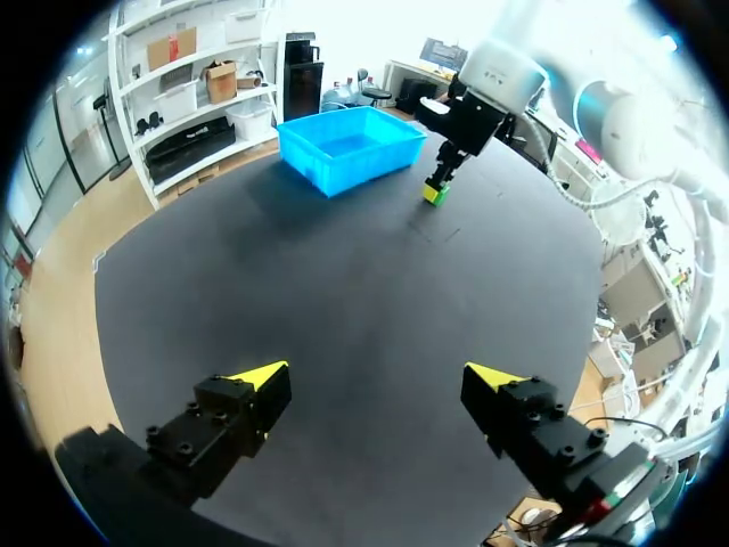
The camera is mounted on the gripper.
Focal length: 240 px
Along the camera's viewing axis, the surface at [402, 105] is 2310 mm out.
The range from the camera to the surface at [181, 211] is 289 mm.
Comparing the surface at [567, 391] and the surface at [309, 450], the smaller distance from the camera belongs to the surface at [309, 450].
